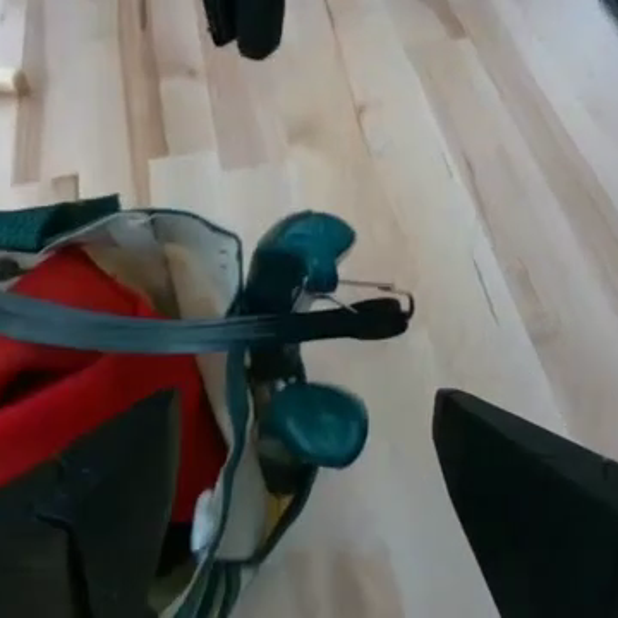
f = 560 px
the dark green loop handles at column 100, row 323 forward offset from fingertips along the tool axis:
1 centimeter.
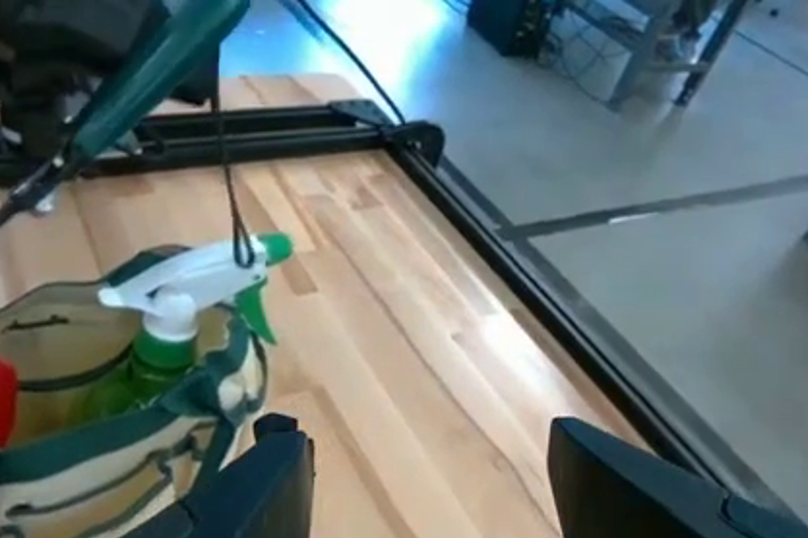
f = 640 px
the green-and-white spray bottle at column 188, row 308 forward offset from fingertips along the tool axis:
19 centimeters.
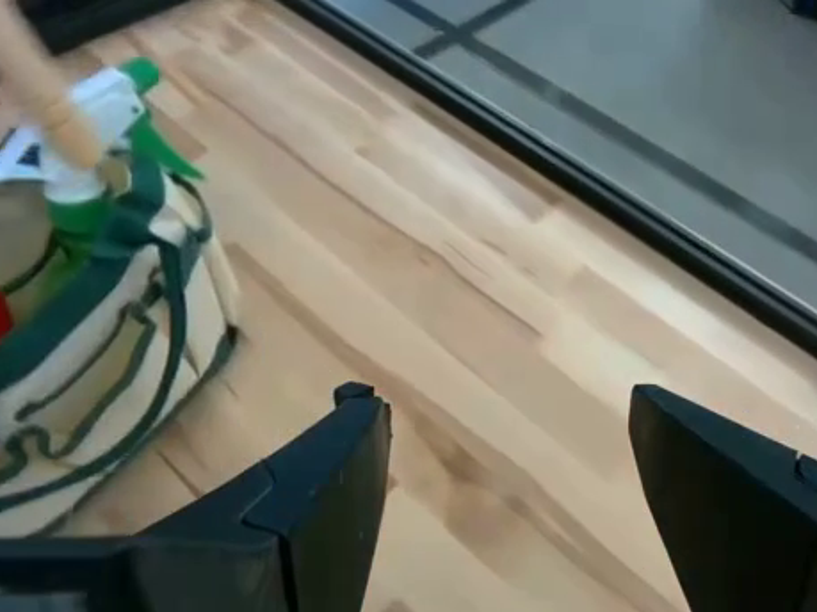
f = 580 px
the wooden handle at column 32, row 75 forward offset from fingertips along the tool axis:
11 centimeters.
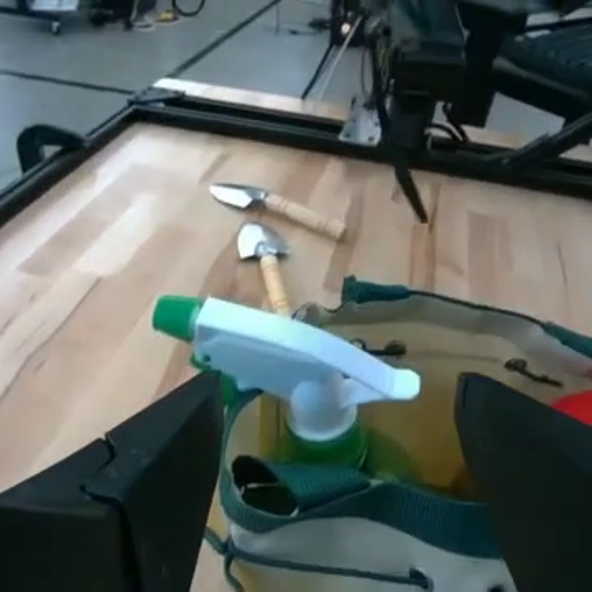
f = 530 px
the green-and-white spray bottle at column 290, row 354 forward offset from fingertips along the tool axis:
7 centimeters.
